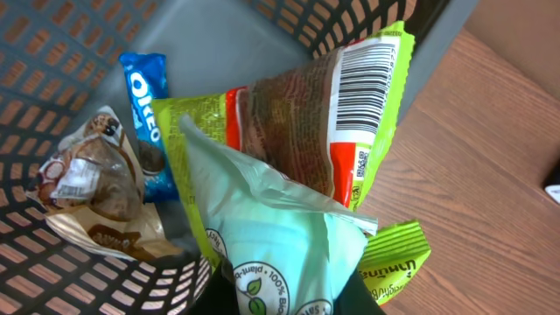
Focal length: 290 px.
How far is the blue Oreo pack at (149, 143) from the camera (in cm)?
36.4
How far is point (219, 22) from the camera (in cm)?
39.8
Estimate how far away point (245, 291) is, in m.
0.062
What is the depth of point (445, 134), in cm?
47.3
